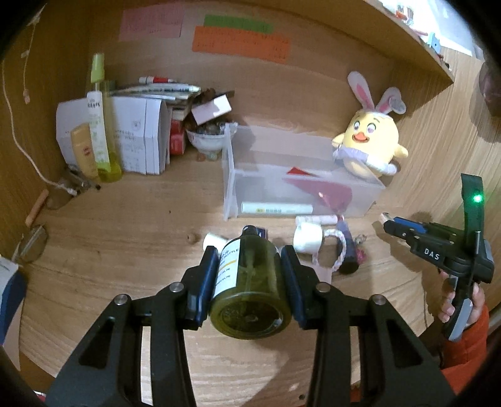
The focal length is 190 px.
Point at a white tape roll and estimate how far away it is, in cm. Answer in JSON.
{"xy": [308, 235], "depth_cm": 21.5}
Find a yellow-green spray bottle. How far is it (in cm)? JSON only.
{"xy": [103, 143], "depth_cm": 22.7}
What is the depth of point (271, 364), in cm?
12.6
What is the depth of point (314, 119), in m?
0.447
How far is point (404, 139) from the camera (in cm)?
36.2
